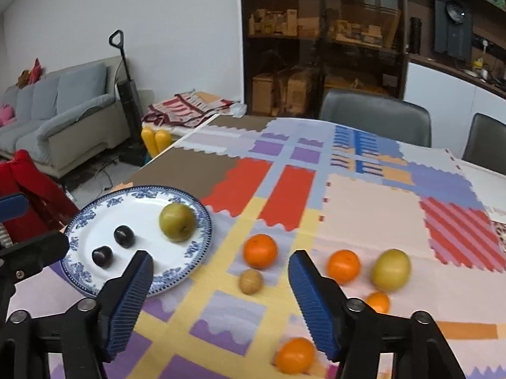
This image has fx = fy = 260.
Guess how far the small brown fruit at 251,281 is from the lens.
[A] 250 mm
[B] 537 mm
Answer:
A
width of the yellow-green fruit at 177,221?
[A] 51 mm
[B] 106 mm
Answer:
A
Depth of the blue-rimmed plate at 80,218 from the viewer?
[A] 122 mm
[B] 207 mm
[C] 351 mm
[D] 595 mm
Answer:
C
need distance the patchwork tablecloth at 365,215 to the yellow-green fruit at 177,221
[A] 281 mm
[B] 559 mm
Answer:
A
